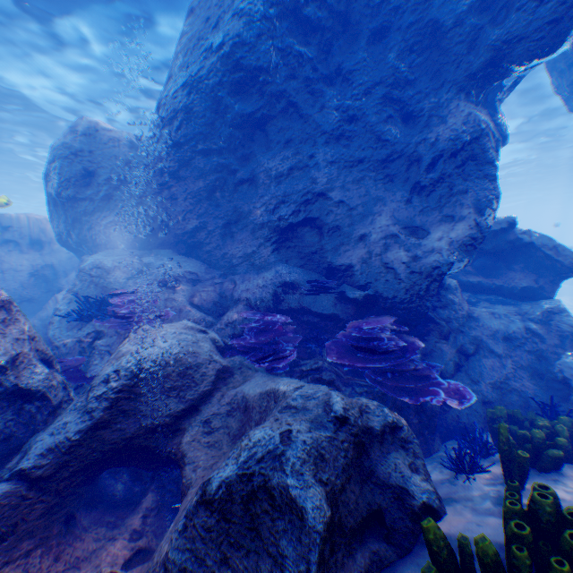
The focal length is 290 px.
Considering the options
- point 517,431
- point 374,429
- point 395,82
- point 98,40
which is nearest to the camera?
point 374,429

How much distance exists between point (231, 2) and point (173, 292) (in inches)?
261

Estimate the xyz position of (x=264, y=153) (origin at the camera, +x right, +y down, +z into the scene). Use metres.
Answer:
(-0.54, -3.30, 7.12)

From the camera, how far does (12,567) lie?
288 centimetres

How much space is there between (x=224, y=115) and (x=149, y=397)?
639cm

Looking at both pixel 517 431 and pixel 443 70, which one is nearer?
pixel 517 431

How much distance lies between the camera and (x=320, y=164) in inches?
272

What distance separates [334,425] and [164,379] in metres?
2.42

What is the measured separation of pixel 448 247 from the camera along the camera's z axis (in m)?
5.81

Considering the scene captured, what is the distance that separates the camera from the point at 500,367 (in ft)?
20.8

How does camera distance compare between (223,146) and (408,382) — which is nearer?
(408,382)

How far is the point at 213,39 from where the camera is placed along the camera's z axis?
6484mm

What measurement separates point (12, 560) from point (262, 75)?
28.5 ft

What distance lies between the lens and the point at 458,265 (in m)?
5.95

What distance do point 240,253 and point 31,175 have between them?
96.1ft

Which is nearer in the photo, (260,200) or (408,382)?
(408,382)

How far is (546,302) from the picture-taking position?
23.8ft

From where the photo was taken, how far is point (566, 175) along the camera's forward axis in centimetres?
3206

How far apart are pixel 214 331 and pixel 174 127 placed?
5134mm

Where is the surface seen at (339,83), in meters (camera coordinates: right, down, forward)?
(1.28, -4.86, 6.86)

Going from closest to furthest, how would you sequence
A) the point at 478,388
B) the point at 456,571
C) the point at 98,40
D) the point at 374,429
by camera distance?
the point at 456,571, the point at 374,429, the point at 478,388, the point at 98,40

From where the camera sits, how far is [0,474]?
317 cm

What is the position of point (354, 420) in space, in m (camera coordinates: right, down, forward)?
(0.73, 1.43, 3.05)
